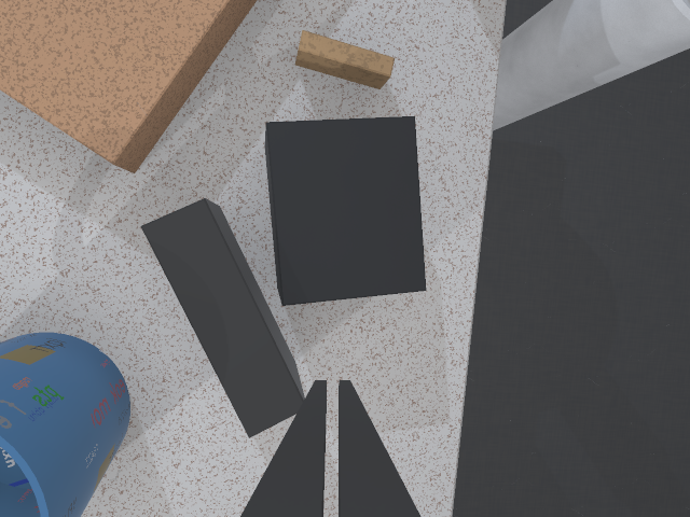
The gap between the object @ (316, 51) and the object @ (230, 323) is 3.7 inches.
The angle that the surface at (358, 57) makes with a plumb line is 90°.
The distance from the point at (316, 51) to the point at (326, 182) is 3.3 inches.
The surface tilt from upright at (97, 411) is 2°.
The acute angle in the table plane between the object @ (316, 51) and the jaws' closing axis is 12°.
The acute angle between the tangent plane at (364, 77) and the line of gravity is 0°.
